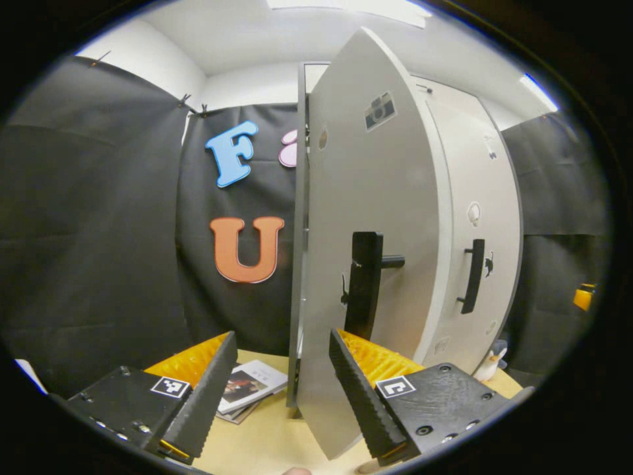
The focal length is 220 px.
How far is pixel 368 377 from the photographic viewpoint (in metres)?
0.08

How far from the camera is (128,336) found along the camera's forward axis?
0.44 meters

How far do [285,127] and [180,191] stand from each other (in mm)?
554

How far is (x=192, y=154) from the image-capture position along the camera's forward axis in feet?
2.49

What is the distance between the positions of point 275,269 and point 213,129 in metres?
0.79

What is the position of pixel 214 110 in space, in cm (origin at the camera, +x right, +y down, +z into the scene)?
(-47.8, -73.0, 78.0)

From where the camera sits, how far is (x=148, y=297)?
56.1 centimetres

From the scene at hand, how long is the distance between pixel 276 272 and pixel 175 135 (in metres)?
0.81

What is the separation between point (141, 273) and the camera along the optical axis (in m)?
0.54

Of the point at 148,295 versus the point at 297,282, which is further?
the point at 148,295

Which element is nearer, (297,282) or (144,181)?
(297,282)

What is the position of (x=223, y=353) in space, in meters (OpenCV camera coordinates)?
(-0.053, 0.080, 0.099)

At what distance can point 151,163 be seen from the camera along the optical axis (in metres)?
0.57

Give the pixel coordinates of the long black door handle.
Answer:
(363,284)

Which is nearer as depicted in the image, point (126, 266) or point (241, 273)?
point (126, 266)

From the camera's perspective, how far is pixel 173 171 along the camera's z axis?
0.69 m

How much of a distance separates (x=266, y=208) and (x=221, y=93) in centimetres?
81.8

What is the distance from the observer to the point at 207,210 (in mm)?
777
